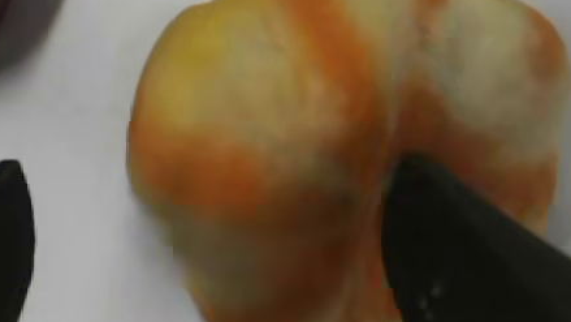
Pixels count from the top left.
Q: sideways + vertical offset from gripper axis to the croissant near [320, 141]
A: Getting the TCP in line with the croissant near [320, 141] takes 2 cm to the right and 2 cm up.
